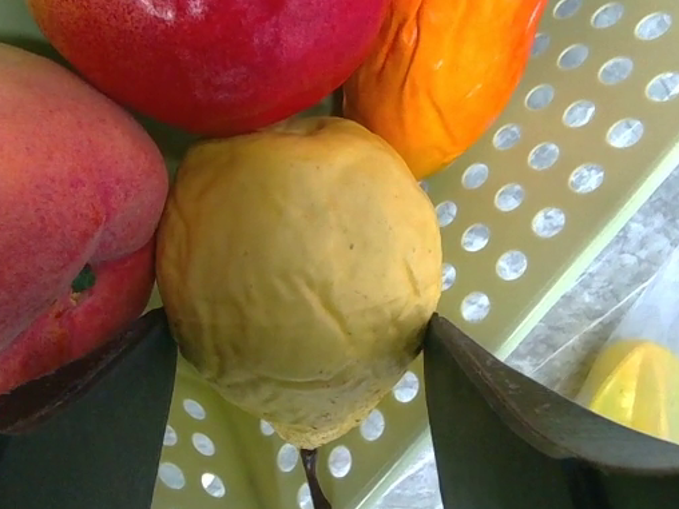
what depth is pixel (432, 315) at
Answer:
5.5 inches
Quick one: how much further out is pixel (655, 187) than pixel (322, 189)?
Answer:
0.9 inches
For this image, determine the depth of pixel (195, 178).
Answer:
4.9 inches
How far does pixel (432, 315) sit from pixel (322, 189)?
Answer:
1.7 inches
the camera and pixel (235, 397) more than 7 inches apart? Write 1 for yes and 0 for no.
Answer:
0
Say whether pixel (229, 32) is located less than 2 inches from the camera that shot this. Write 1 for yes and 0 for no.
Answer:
0
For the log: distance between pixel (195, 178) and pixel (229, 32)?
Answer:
1.4 inches
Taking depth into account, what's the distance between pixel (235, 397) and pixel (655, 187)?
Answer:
4.5 inches
